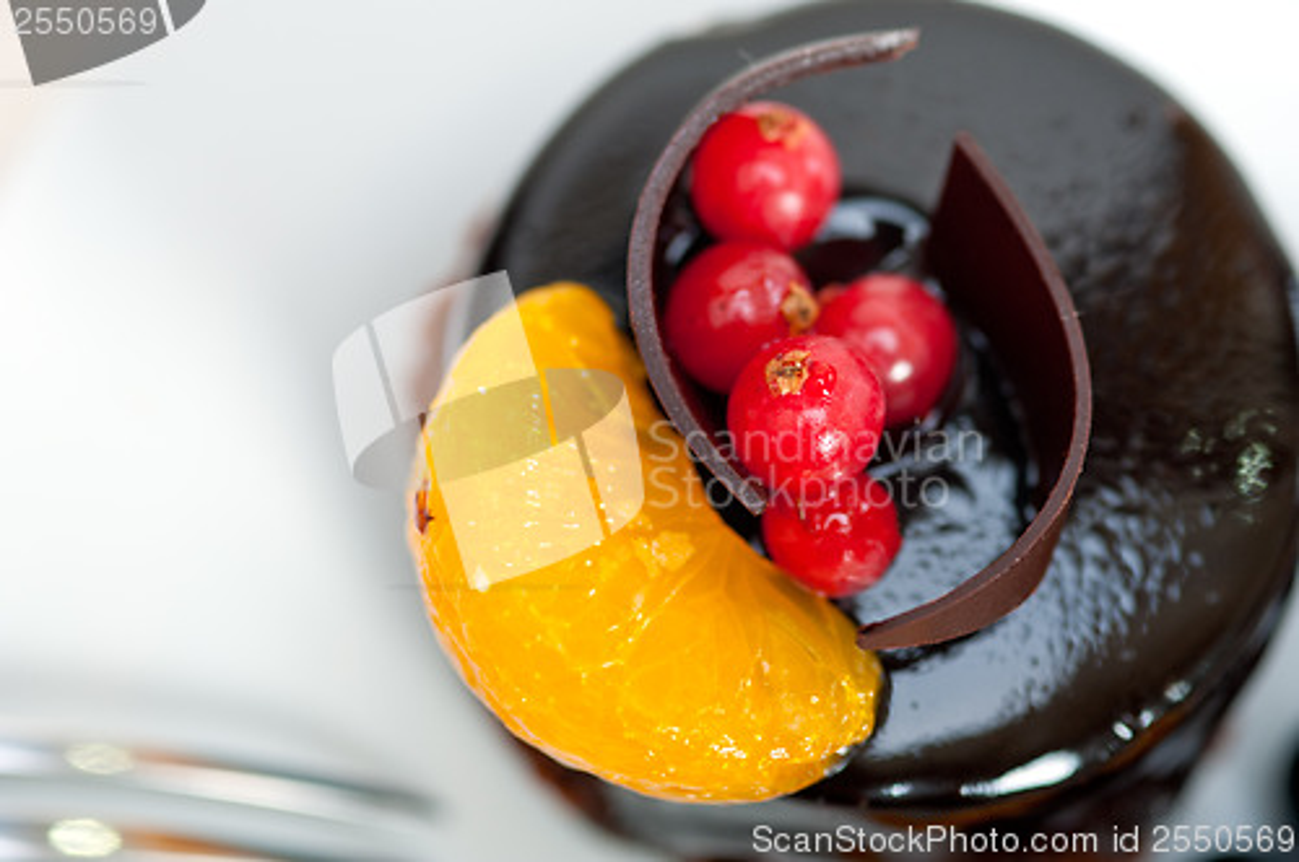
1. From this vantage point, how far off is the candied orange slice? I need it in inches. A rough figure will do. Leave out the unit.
5
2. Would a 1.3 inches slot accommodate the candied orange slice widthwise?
yep
